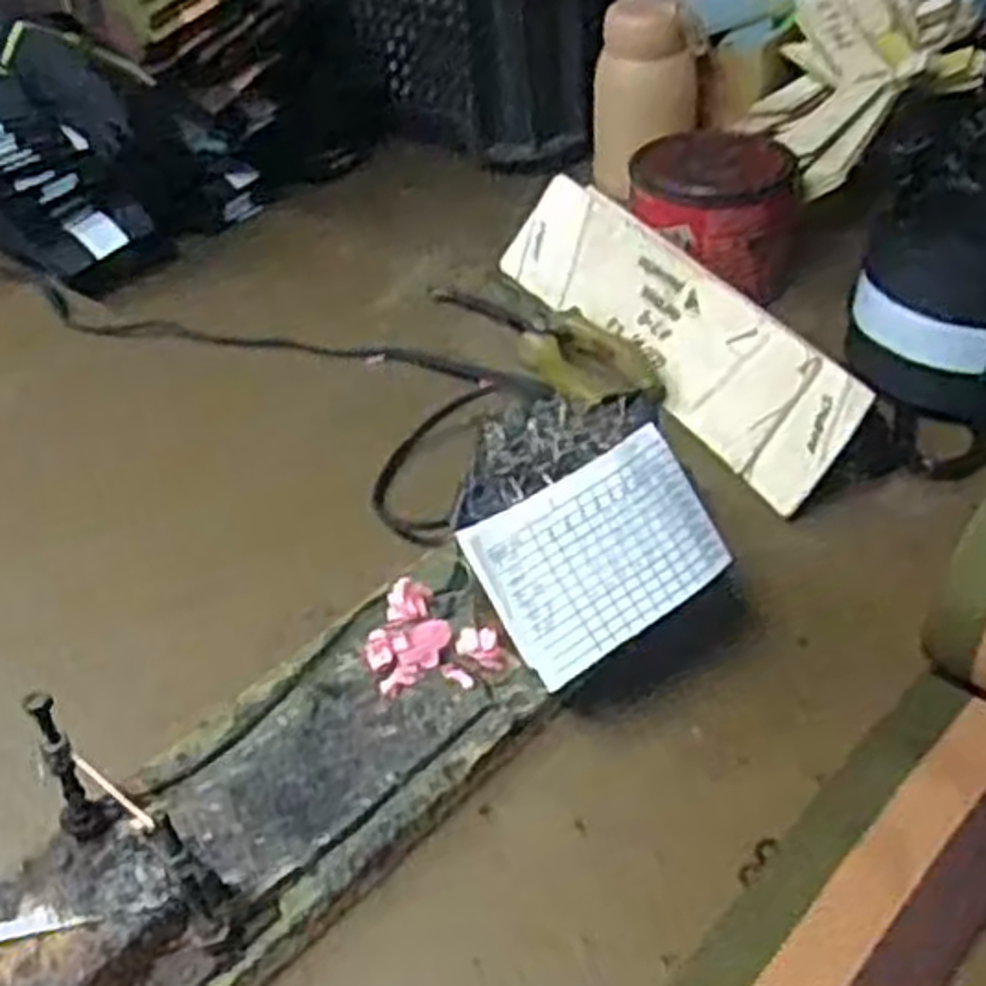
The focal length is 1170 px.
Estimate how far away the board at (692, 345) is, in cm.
70.7
